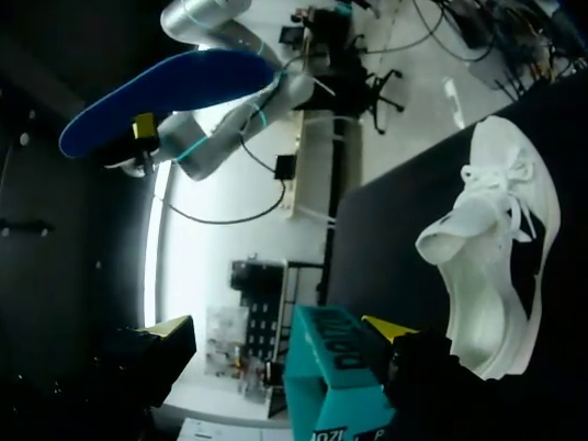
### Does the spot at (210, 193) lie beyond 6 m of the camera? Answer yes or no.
no

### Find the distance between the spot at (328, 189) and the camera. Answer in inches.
Around 134.2 in.

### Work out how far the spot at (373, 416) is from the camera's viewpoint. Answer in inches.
About 11.2 in.

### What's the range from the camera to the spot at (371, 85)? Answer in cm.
It's about 201.7 cm away.

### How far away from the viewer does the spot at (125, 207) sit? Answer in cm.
Approximately 268.4 cm.

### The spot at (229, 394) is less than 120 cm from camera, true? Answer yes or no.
no

